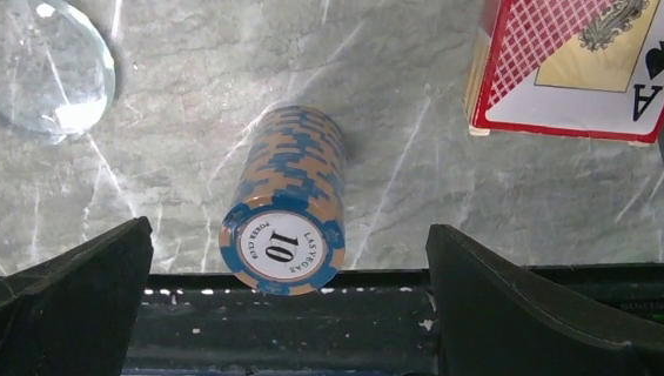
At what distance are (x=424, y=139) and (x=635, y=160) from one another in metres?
0.09

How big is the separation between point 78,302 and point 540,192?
0.19 m

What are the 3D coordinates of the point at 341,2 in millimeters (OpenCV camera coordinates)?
(3, -68, 185)

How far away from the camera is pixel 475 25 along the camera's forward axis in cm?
18.8

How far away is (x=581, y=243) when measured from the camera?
0.774 feet

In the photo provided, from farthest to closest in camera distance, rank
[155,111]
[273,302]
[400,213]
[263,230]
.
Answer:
[273,302]
[400,213]
[155,111]
[263,230]

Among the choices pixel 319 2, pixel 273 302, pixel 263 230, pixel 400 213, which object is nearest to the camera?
pixel 263 230

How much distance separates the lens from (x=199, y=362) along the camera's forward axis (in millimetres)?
289

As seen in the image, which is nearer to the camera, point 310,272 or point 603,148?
point 310,272

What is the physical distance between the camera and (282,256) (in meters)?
0.16

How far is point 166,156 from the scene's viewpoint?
22.2cm

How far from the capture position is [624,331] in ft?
0.23

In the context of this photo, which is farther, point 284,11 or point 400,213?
point 400,213

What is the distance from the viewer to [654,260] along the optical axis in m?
0.24

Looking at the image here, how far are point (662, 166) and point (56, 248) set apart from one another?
280 millimetres

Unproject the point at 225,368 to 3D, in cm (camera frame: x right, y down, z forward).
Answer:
(-6.1, 10.2, 28.9)

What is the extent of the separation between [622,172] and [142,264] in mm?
191

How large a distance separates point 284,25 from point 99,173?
111 millimetres

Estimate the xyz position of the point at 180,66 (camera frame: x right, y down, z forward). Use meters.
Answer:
(-0.061, -0.049, 0.200)

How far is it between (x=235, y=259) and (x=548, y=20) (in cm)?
12.7

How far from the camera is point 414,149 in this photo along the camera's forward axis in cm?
21.5

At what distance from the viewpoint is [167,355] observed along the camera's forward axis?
287 mm
